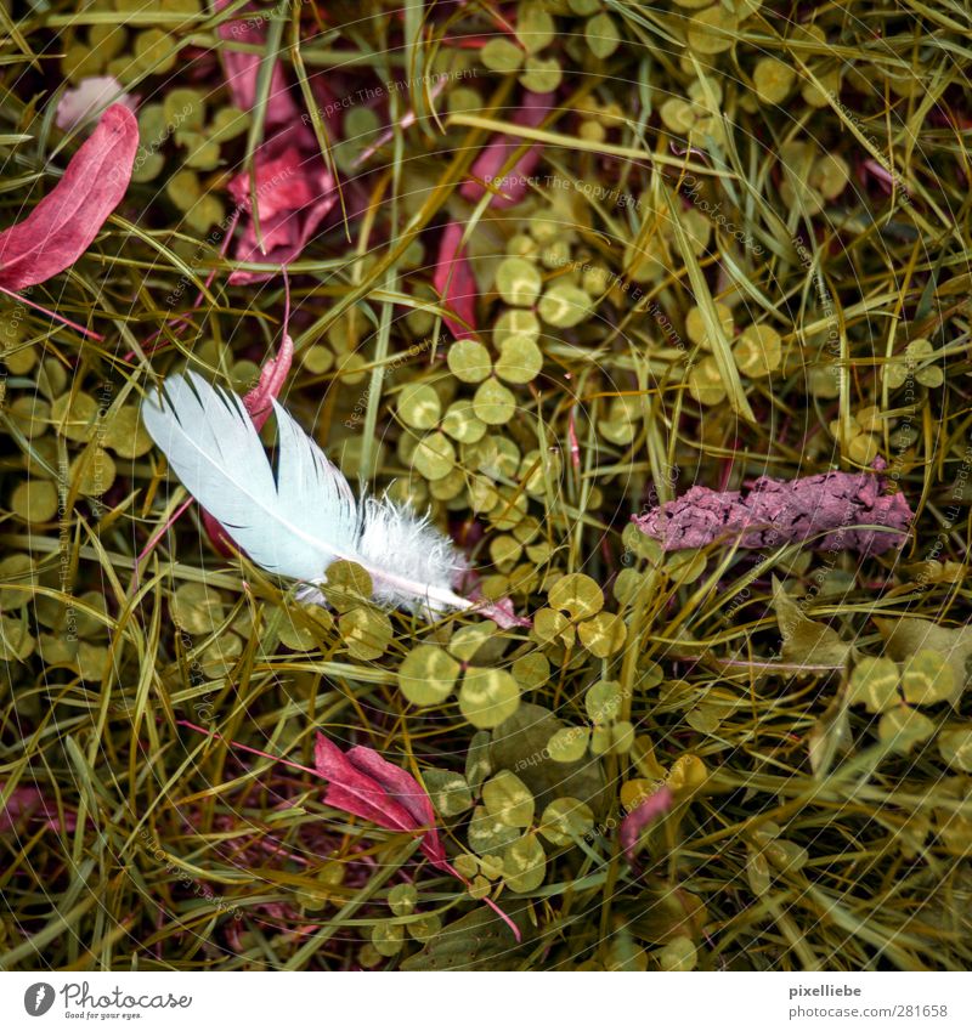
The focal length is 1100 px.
Edge to edge, how wide is the white feather?
[1] 5.6 cm
[2] 3.8 cm
[3] 2.5 cm
[4] 8.3 cm
[3] 2.5 cm
What is the length of the white feather at its widest or tallest, whichever is longer?
[1] 4.5 cm
[2] 20.6 cm
[3] 12.5 cm
[4] 7.5 cm
[4] 7.5 cm
Tell me how long the red fallen leaf at pixel (373, 796) is, end to end.
[1] 4.9 cm
[2] 7.9 cm
[2] 7.9 cm
I want to know how far the red fallen leaf at pixel (373, 796) is from the camera.
[1] 10.6 cm
[2] 21.1 cm
[2] 21.1 cm
The red fallen leaf at pixel (373, 796) from the white feather at pixel (295, 500), distance?
[1] 11.7 cm
[2] 5.9 cm
[2] 5.9 cm
